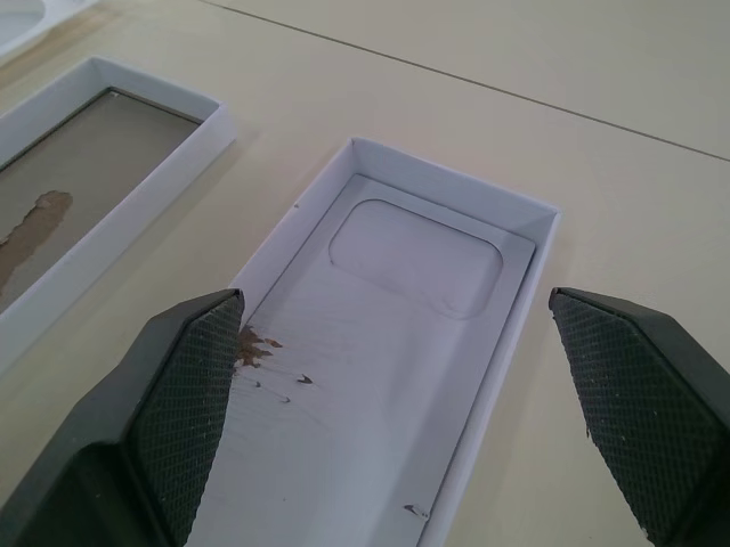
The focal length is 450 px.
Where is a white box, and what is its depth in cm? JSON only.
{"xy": [389, 290], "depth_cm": 19.7}
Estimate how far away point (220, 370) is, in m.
0.09
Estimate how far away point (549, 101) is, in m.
0.27
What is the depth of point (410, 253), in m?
0.21
